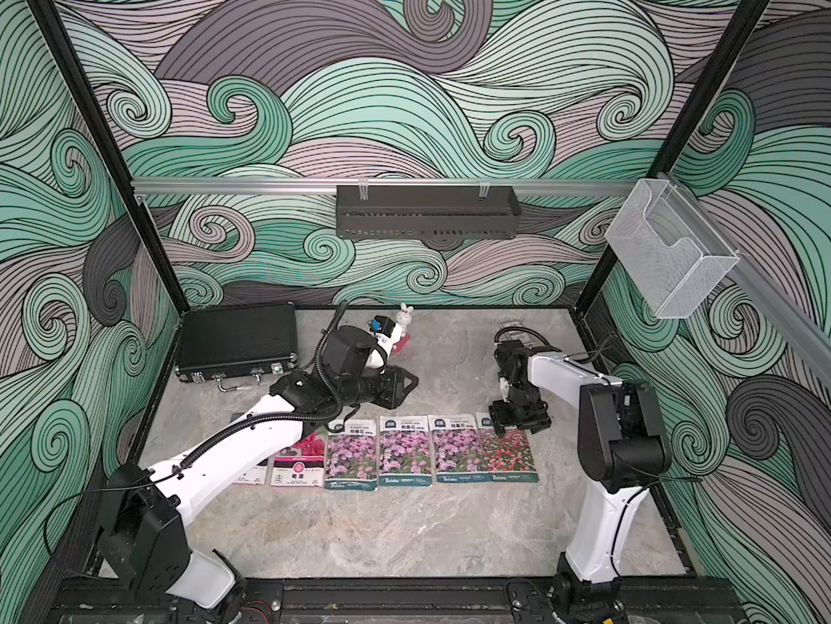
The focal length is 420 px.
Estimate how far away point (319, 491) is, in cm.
88.8
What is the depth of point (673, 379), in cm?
92.5
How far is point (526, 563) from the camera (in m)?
0.800
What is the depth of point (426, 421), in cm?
98.9
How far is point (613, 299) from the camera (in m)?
1.131
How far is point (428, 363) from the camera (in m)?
1.109
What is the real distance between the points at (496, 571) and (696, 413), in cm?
52.3
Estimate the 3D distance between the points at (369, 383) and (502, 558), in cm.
45.6
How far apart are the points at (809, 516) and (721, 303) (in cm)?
37.5
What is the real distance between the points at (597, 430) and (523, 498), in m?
0.404
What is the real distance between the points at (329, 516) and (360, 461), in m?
0.131
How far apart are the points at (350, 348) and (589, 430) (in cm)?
33.6
